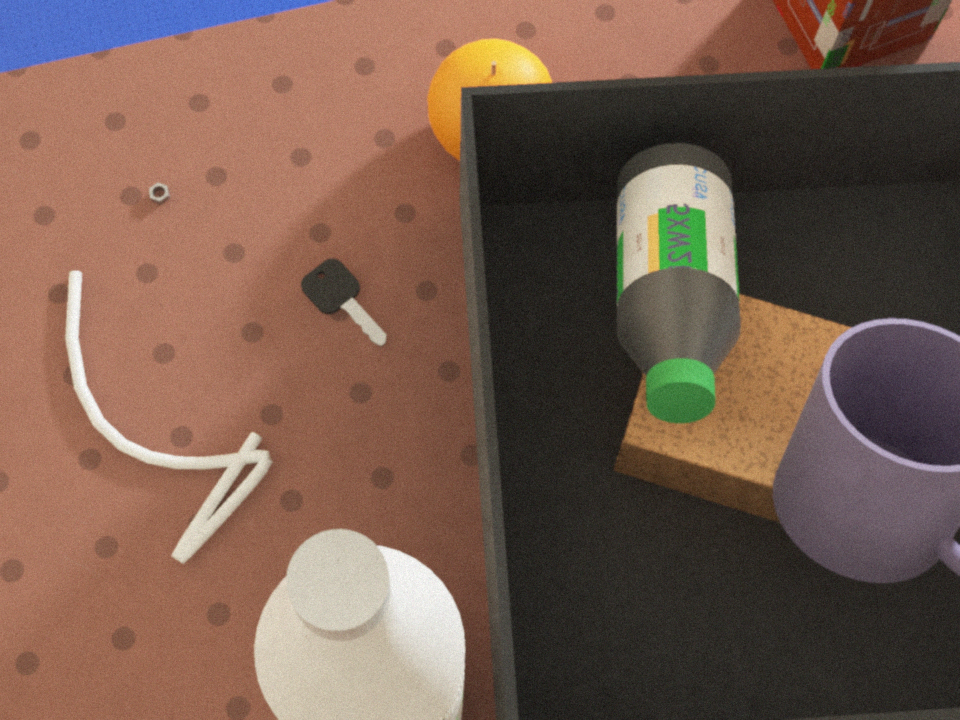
Prompt: Find the distance between the key at pixel <339, 296> and the camera. Measure in cm. Number only.
Response: 80.1

Prompt: Find the distance between the nut at pixel <155, 190> and the camera. Measure in cm. Number only.
Response: 82.2

Prompt: Find the distance between the point at <762, 334> and the camera. Measure in cm. Number only.
Response: 74.5

Prompt: Find the distance between the point at <193, 365> and the camera. Measure in cm. Number only.
Response: 79.0

